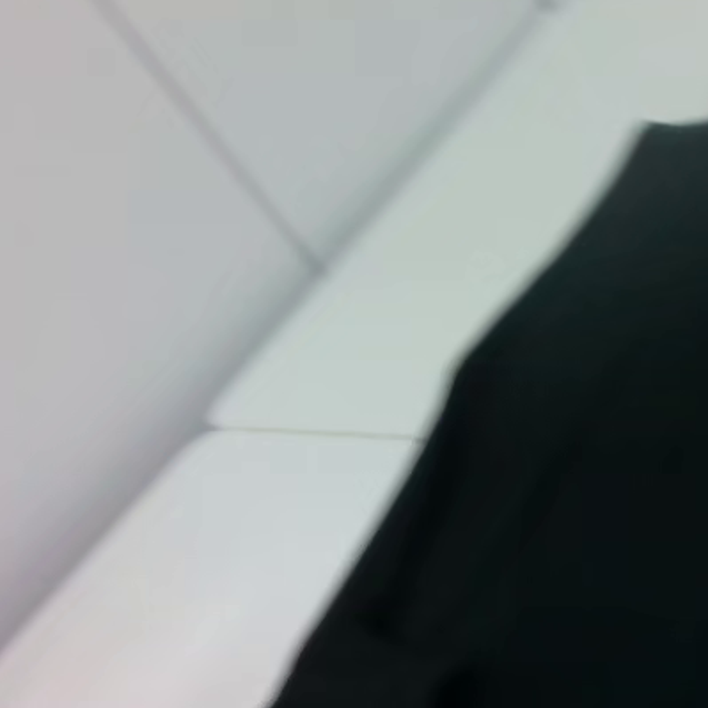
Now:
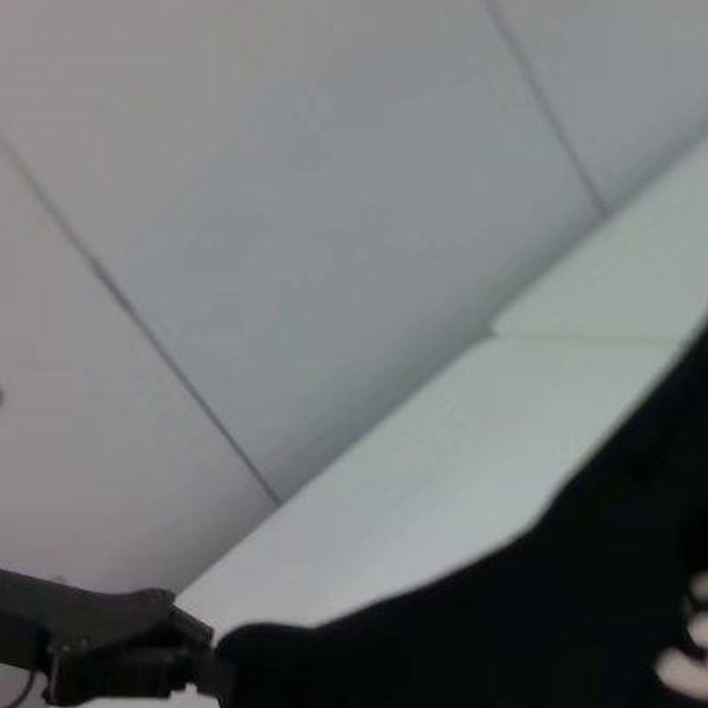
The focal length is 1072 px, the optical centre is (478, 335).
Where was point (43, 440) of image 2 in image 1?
out of view
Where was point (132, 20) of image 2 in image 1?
out of view
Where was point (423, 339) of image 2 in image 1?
[130, 440]
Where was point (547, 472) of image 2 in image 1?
[281, 613]
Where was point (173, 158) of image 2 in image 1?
out of view
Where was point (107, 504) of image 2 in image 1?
out of view
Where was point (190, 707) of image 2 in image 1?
out of view
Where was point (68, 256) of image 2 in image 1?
out of view
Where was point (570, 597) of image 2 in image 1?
out of view
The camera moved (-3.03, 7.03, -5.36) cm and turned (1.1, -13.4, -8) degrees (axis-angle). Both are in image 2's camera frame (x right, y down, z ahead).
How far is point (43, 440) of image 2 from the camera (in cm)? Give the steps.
Match in image 1: out of view, so can't triangulate
Depth ≈ 79.5 cm
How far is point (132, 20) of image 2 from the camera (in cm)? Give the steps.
Match in image 1: out of view, so can't triangulate
Depth ≈ 78.8 cm
